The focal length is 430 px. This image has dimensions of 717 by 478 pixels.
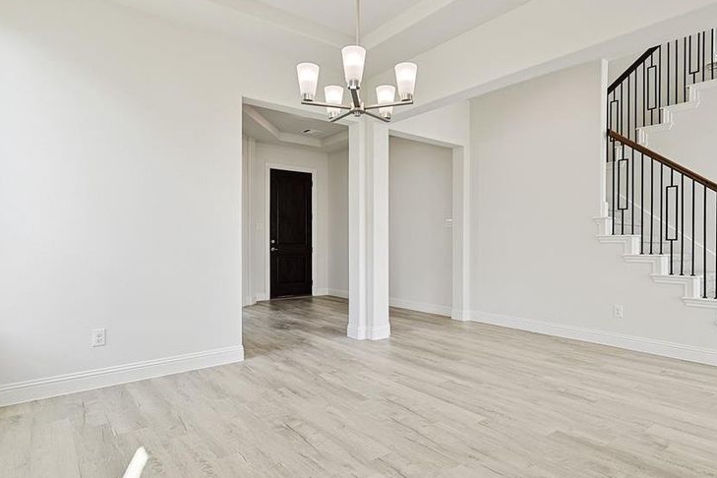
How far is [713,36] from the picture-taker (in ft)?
15.9

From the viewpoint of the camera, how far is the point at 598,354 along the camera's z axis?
410 cm

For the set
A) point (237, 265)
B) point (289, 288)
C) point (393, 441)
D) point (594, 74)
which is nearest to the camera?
point (393, 441)

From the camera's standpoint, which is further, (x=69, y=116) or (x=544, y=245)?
(x=544, y=245)

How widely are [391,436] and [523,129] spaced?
14.2 ft

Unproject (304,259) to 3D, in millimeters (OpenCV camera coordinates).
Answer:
(-1049, 402, 8404)

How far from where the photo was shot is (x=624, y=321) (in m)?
4.37

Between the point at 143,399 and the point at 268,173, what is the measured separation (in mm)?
5424

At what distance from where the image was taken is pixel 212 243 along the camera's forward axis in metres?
3.78

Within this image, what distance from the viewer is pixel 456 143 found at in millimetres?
5905

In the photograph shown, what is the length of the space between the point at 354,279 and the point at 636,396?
9.35 ft

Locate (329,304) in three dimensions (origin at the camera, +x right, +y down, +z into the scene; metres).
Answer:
(-0.48, 1.13, 7.35)

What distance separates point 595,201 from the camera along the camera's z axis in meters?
4.65

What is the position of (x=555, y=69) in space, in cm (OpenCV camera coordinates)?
(152, -131, 333)

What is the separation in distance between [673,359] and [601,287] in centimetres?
94

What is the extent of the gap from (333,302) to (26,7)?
5.61 meters

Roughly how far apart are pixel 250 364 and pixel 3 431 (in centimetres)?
171

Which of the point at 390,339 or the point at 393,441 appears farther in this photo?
the point at 390,339

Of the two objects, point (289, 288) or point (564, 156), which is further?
point (289, 288)

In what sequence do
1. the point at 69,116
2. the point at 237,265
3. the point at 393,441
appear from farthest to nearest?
the point at 237,265 → the point at 69,116 → the point at 393,441

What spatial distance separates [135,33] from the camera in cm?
342

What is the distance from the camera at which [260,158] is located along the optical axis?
306 inches

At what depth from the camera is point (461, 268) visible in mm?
5987
